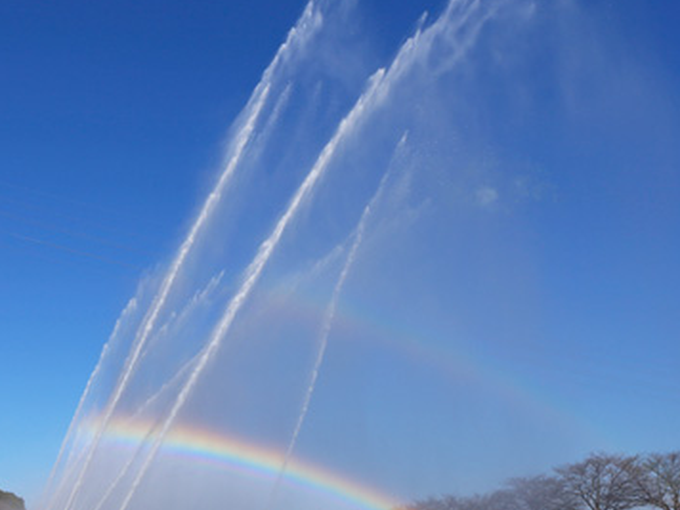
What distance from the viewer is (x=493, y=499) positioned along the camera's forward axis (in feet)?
190

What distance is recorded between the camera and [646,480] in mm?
59793

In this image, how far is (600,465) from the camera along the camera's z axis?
2463 inches

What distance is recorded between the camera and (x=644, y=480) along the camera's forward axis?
196ft

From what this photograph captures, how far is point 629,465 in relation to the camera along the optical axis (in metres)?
60.4
